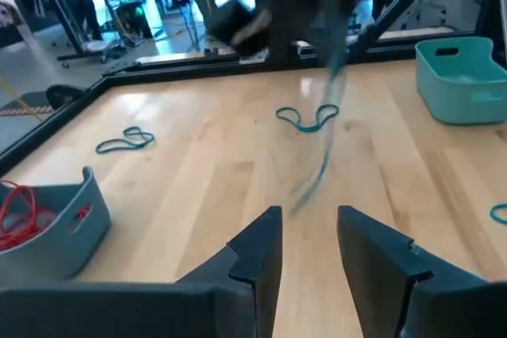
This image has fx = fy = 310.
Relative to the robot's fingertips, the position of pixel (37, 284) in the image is lower.
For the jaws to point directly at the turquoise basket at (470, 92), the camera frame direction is up.
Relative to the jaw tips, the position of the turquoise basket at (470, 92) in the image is higher.
